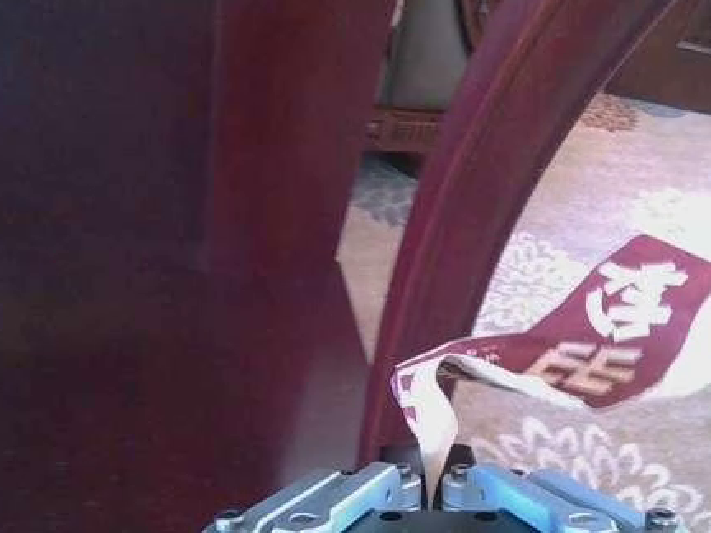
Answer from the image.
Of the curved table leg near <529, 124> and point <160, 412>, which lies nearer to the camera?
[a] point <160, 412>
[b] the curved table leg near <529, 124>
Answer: b
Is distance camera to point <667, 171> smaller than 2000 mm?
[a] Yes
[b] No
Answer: a
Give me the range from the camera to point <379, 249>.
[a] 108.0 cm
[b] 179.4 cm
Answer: a
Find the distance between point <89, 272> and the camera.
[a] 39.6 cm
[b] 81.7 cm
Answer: b
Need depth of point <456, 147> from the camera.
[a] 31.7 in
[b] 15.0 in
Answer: b
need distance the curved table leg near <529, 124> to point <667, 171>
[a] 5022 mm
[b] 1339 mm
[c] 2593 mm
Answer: b
